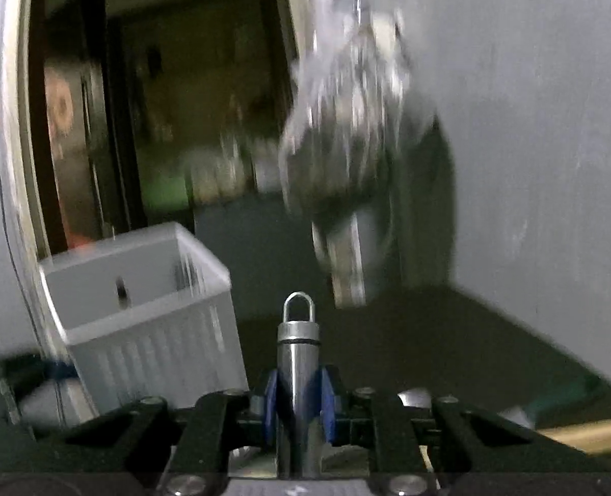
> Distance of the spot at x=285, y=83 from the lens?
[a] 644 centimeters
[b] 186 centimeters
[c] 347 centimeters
b
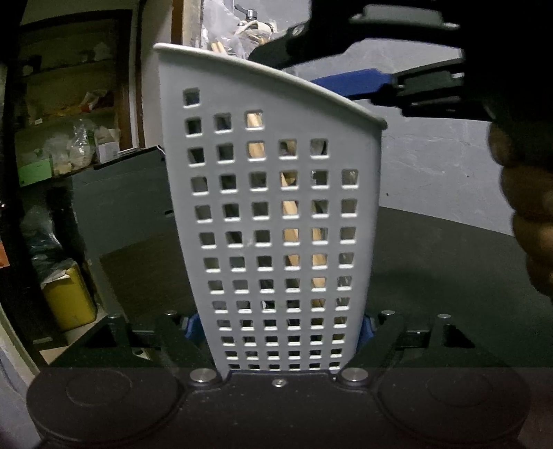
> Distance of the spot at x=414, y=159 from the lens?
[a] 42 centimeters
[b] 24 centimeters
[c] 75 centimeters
a
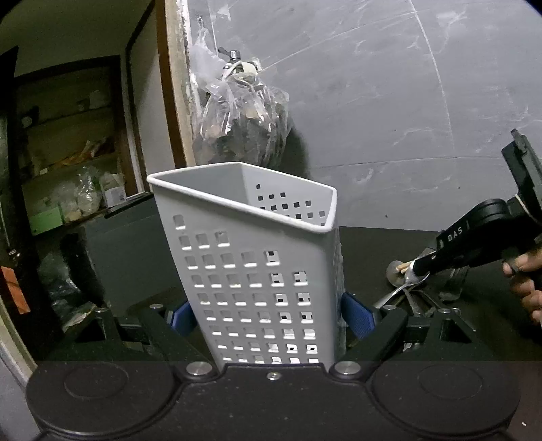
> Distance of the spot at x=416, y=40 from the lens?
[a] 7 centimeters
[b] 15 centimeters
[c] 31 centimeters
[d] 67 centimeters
c
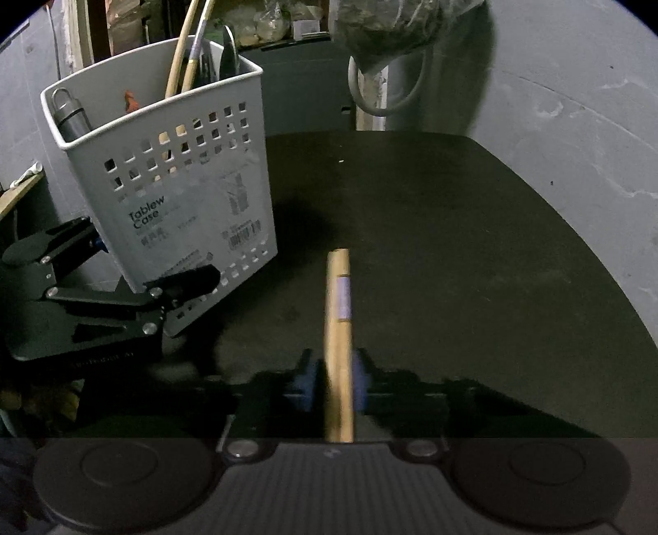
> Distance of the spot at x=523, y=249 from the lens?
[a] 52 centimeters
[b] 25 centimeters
b
